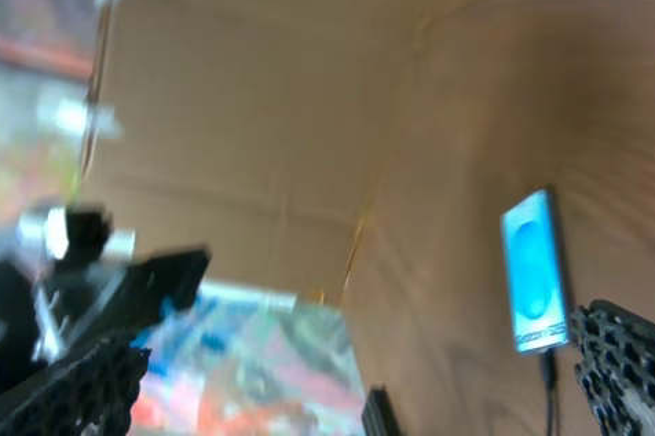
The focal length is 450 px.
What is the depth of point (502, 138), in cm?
52.4
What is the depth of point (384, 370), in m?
0.715
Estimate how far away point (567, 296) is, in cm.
37.4
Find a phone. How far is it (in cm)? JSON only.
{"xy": [540, 311], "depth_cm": 38.8}
